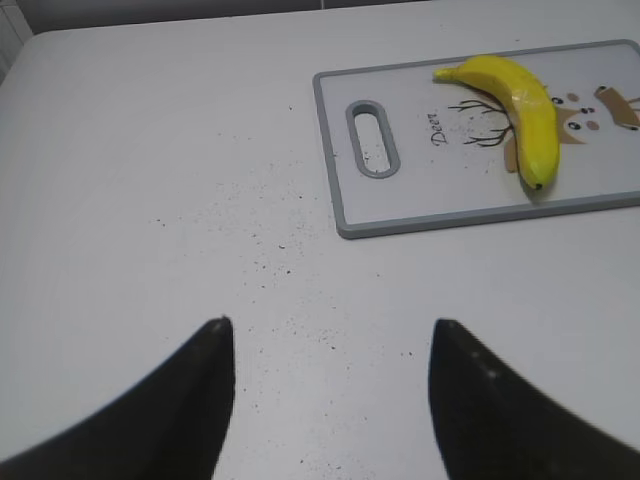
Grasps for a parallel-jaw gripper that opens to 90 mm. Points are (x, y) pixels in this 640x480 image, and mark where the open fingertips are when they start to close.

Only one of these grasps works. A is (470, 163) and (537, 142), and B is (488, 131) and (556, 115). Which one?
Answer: B

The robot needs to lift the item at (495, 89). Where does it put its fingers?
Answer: [[478, 118], [571, 131]]

